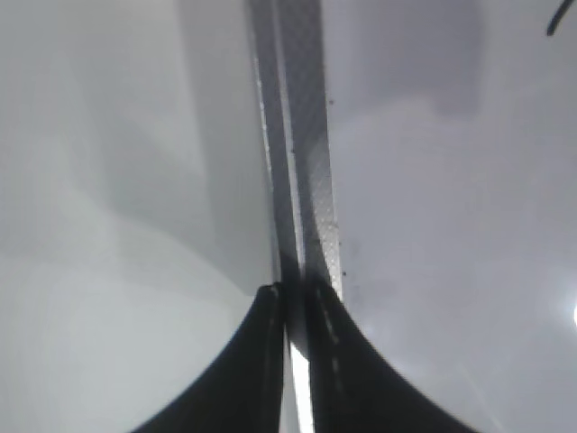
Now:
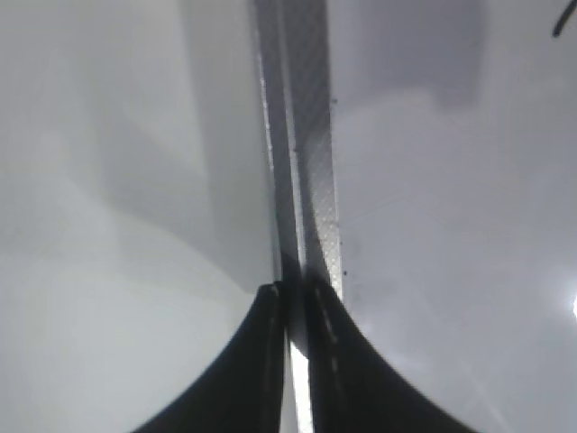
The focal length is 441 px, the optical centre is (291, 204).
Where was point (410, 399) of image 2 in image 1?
on the gripper
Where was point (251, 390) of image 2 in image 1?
on the gripper
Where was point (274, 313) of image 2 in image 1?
on the gripper
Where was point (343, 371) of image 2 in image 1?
on the gripper
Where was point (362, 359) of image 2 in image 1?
on the gripper
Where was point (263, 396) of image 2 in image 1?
on the gripper
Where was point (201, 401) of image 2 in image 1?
on the gripper
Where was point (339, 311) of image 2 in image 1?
on the gripper
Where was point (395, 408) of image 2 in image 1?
on the gripper
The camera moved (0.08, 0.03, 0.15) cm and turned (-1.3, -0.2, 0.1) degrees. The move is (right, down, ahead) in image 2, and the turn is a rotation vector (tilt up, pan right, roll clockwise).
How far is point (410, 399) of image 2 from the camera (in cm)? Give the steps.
Match in image 1: it moves with the camera, so can't triangulate
Estimated depth ≈ 7.0 cm
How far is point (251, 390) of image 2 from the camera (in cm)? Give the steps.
Match in image 1: it moves with the camera, so can't triangulate
Estimated depth ≈ 7.3 cm
